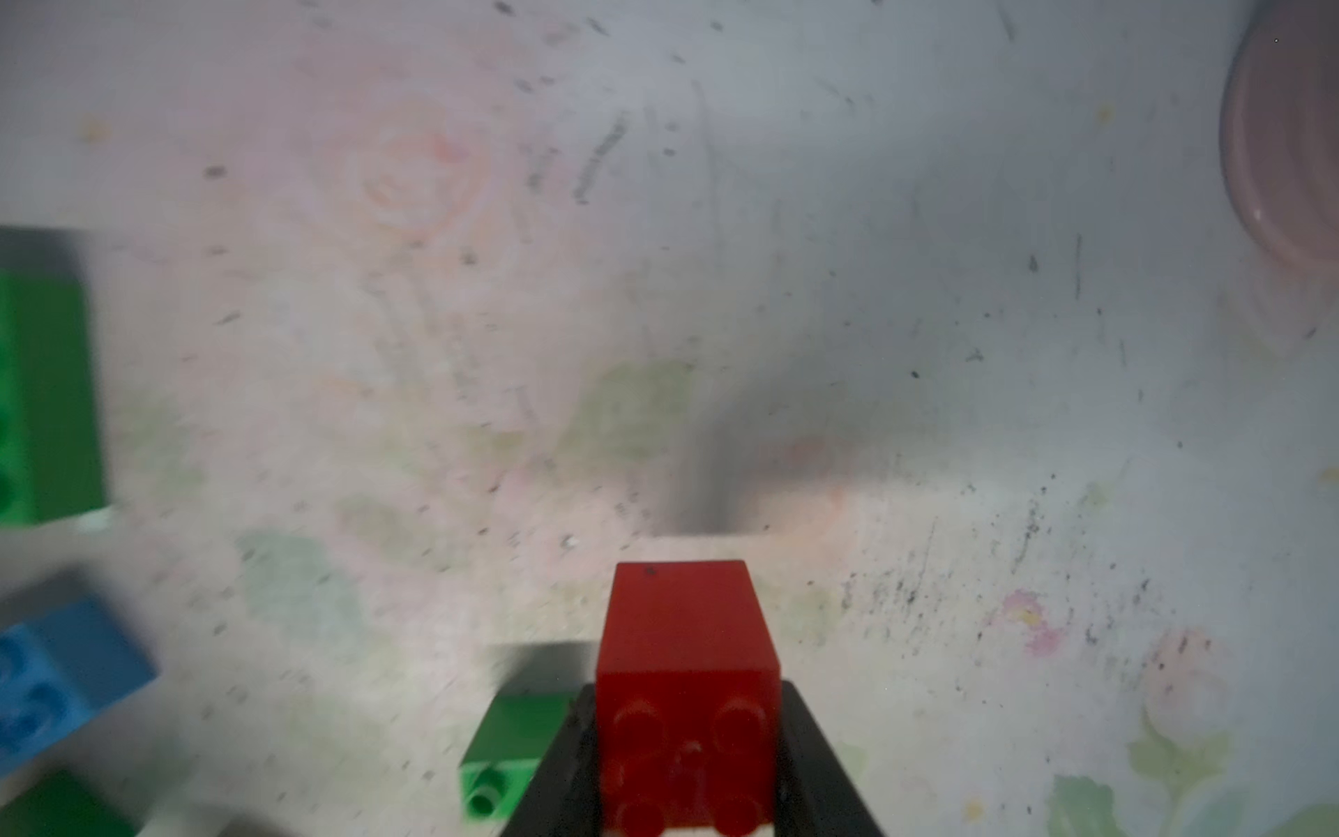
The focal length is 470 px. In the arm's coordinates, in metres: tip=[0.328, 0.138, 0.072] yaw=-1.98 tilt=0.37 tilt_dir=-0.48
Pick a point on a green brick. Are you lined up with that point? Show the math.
Green brick: pixel (523, 719)
Spot straight below the gripper: (679, 702)
Gap right in the image ≈ -0.048 m
Gap up in the image ≈ -0.039 m
Image right, in the arm's axes = (cos(yaw), sin(yaw)) = (cos(-1.98), sin(-1.98)) = (-0.398, -0.917)
Image up, in the arm's axes = (-sin(yaw), cos(yaw)) = (0.917, -0.398)
Move = gap right × image right + gap up × image up = -0.048 × (-0.398, -0.917) + (-0.039) × (0.917, -0.398) = (-0.017, 0.060) m
New position = tip + move = (0.328, 0.138) + (-0.017, 0.060) = (0.311, 0.198) m
Distance to move = √((-0.017)² + 0.060²) = 0.062 m
Lined up (within 0.02 m)? 0.062 ≥ 0.02, so no
